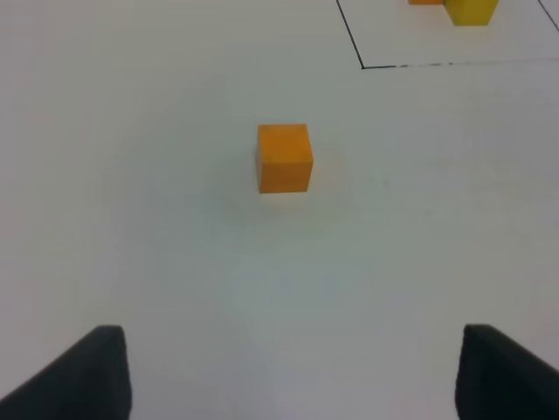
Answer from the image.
the orange block at (284, 152) fingertip range - 11.0in
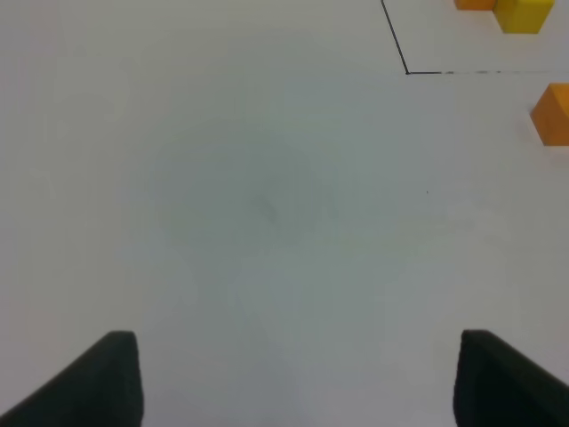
the orange block at (549, 115) fingertip range - 16.8in
